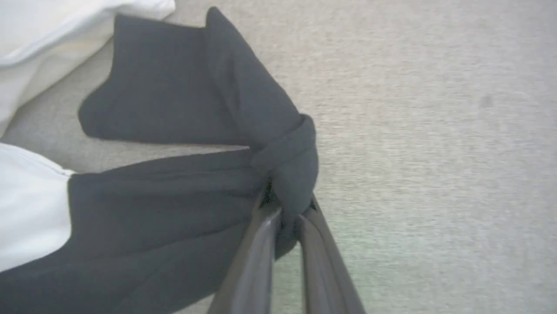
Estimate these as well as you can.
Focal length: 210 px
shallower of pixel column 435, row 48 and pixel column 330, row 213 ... Pixel column 330, row 213
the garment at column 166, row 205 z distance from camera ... 12.8 cm
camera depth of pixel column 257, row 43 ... 15.7 cm
